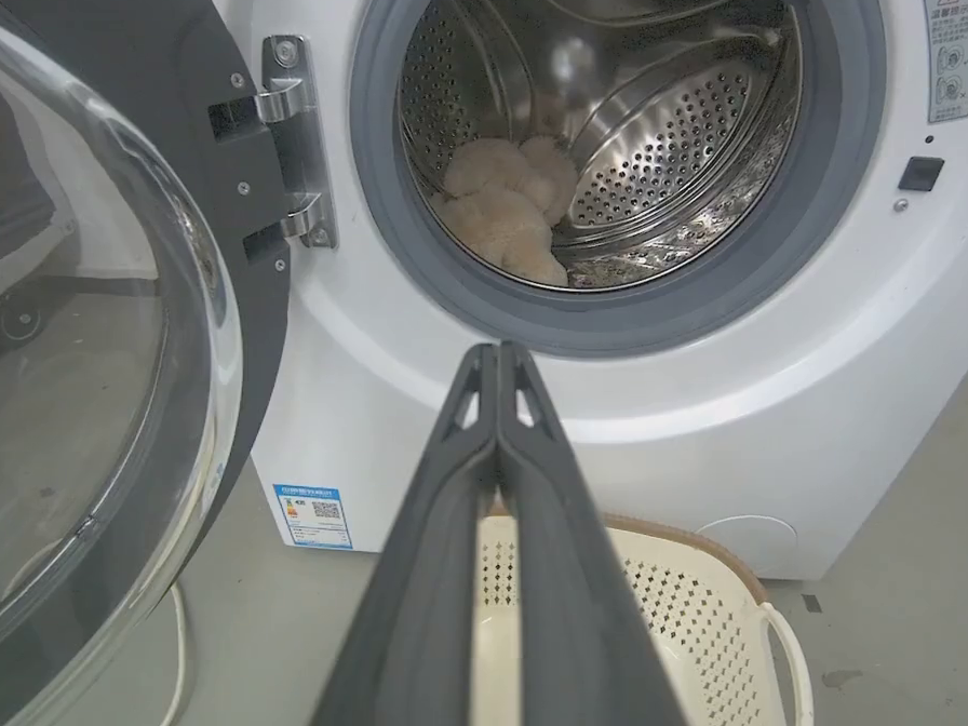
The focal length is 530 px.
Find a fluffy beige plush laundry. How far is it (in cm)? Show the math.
Pixel: (543, 156)
Endpoints: (539, 136), (566, 211)
Size in pixels = sqrt((566 - 539)^2 + (211 - 136)^2) = 80 px
Real size ≈ 10.2 cm
Distance from the camera = focal length * real size / size in pixels = 530 * 10.2 / 80 = 67.6 cm
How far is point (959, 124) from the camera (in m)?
0.31
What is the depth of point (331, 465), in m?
0.51
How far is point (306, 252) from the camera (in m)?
0.40
